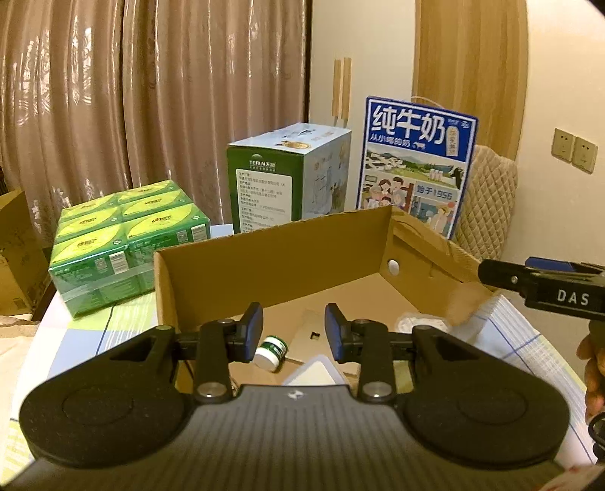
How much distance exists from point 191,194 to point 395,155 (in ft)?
3.63

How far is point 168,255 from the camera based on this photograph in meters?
0.29

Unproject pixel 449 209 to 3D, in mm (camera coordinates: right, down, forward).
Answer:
(319, -65, 523)

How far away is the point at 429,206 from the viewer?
0.54 metres

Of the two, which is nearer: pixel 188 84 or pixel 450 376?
pixel 450 376

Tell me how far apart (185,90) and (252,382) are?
1.31 m

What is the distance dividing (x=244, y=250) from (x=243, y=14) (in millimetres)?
1226

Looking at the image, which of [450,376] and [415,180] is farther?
[415,180]

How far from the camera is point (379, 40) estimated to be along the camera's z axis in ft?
2.00

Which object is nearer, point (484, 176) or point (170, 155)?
point (484, 176)

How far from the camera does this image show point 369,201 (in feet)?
1.96

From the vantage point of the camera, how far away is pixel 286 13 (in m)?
1.03

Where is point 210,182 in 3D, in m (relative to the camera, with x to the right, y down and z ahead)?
(-0.423, -0.290, 1.350)

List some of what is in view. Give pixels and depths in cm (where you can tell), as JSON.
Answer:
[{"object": "cardboard box", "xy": [272, 261], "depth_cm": 35.7}, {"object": "small green-labelled bottle", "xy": [271, 349], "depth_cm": 30.0}, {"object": "green-ended milk case", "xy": [287, 178], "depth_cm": 38.5}, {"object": "white packet", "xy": [421, 320]}, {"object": "flat white lid", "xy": [314, 374]}, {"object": "green shrink-wrapped pack", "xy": [125, 234], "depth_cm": 37.0}]

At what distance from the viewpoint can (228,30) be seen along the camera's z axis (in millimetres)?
1005

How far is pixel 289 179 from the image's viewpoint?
1.262 ft

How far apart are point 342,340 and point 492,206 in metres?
0.84

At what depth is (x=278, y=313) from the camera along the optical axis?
1.265 feet
